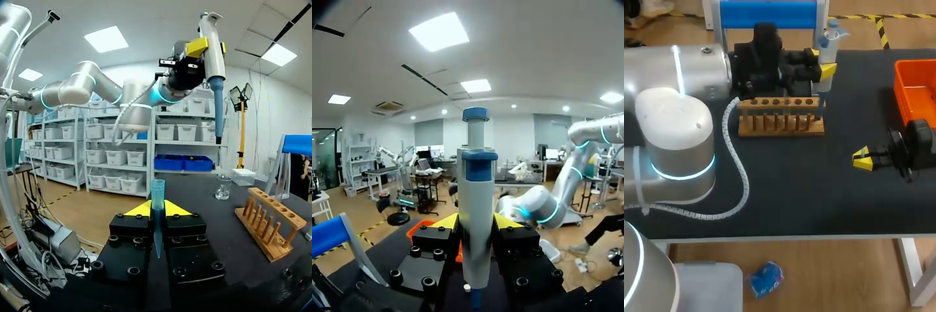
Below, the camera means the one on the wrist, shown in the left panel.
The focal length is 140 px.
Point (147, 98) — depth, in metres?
~0.396 m
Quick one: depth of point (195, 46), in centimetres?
~14.6 cm
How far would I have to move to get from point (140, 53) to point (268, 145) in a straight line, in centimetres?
~317.3 cm
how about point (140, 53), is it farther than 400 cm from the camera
No
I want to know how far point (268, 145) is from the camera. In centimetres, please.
~215.2 cm
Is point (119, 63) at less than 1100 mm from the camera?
No
